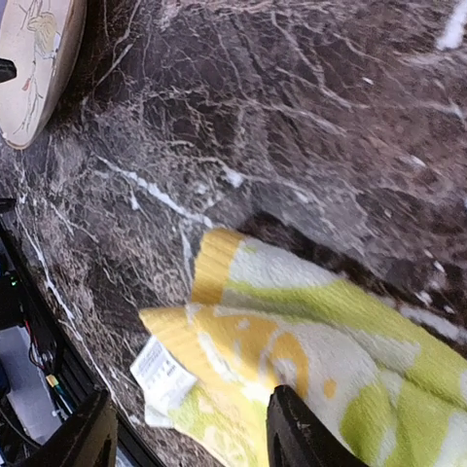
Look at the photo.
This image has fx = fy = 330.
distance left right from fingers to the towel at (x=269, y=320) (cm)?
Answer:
2.6cm to the right
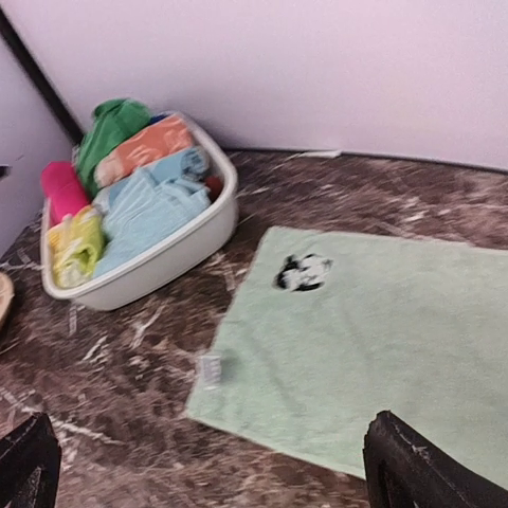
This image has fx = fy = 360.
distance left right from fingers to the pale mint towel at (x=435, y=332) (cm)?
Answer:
20.3cm to the right
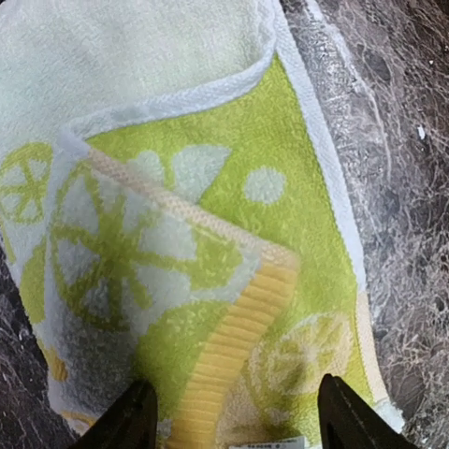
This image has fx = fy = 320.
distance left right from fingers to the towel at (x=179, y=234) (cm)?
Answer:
1.8cm to the left
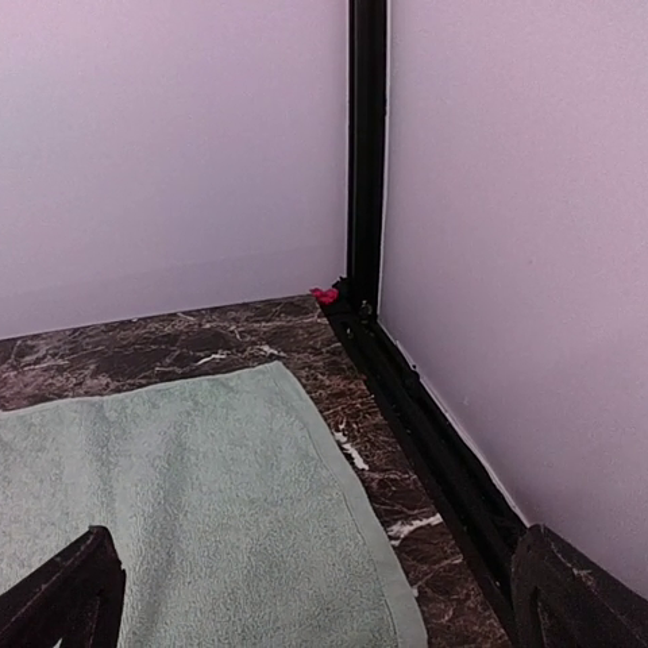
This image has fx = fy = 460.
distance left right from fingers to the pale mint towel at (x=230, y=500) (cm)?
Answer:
5.0cm to the left
